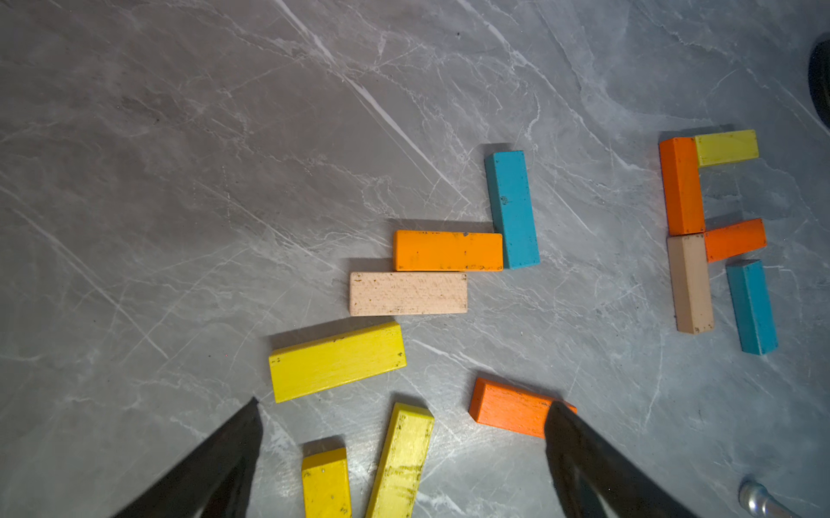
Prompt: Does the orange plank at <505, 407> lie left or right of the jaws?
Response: Right for the orange plank at <505, 407>.

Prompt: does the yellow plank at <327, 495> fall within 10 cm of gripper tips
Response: Nope.

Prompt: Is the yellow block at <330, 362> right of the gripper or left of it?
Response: Should be left.

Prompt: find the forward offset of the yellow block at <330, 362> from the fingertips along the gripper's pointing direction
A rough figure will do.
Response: 8 cm in the pointing direction.

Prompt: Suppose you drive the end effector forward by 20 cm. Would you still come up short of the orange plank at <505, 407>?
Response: Nope.

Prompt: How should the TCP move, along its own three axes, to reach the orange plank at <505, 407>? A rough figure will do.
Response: The hand-frame displacement from the fingertips to the orange plank at <505, 407> is 8 cm right, 11 cm down and 9 cm forward.

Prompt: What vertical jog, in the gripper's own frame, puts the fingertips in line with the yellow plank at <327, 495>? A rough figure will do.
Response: The up/down offset of the yellow plank at <327, 495> from the tool axis, in the gripper frame, is 13 cm down.

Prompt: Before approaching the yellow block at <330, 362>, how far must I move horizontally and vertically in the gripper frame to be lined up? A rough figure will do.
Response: Move the gripper 5 cm left and 6 cm down.

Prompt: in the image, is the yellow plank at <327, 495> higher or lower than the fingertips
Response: In the image, the yellow plank at <327, 495> appears lower than the fingertips.

